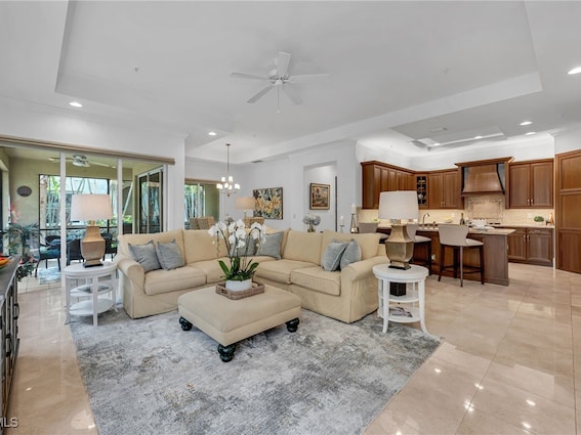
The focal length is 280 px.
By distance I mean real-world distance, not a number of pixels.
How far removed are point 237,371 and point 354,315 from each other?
4.81ft

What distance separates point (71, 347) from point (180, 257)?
150 cm

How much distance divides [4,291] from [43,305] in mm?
2908

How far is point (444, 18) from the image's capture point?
8.71 ft

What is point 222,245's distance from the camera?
4500mm

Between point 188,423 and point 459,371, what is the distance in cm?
201

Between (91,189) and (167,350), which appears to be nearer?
(167,350)

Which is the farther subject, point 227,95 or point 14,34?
point 227,95

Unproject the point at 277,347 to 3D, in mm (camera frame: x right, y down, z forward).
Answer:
(-128, 1168, 2532)

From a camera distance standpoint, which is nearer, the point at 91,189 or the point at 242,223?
the point at 242,223

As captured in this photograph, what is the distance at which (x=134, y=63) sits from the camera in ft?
10.6

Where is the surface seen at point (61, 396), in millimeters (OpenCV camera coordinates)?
(-1531, 1198, 1804)

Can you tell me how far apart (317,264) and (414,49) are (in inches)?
110

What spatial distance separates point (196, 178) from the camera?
26.8 feet

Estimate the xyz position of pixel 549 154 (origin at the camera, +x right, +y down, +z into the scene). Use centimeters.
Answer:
(575, -142, 663)

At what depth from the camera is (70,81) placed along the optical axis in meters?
3.58

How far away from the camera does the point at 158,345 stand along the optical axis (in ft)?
8.27

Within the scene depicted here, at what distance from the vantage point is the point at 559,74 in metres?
3.39

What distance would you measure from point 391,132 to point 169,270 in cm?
476

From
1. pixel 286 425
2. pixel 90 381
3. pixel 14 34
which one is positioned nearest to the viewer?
pixel 286 425

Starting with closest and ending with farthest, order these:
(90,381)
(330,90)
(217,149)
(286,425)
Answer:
(286,425) → (90,381) → (330,90) → (217,149)

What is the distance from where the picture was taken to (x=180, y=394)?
186cm

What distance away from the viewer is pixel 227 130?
5.64m
